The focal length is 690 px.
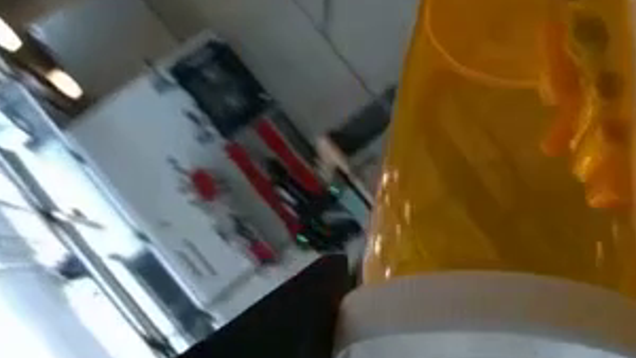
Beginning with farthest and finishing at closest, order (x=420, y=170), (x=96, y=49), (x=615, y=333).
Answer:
(x=96, y=49)
(x=420, y=170)
(x=615, y=333)

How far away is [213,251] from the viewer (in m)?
5.201

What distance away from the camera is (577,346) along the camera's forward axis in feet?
0.239

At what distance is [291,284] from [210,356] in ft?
0.072

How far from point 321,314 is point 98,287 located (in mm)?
5294

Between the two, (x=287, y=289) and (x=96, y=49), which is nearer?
(x=287, y=289)

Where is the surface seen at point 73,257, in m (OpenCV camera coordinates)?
(-1.673, 0.546, 5.139)

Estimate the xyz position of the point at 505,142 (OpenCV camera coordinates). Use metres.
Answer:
(0.026, -0.005, 0.091)

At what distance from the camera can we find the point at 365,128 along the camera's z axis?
261.9 centimetres

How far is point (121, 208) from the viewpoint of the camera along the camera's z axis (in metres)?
5.243

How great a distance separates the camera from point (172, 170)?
5218 mm

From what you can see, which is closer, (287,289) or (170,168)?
(287,289)

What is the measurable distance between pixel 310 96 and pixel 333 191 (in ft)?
7.725

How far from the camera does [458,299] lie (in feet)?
0.255

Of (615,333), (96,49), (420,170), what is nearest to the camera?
(615,333)

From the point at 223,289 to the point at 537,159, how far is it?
520.9cm

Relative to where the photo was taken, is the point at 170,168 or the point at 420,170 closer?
the point at 420,170

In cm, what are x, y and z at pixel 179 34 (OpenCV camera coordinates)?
(-99.2, -106.2, 527.2)

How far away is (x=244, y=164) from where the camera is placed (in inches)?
203.78

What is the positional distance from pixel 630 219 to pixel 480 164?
0.021 meters

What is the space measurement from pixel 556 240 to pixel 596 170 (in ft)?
0.043

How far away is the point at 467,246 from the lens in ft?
0.277

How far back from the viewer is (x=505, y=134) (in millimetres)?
92
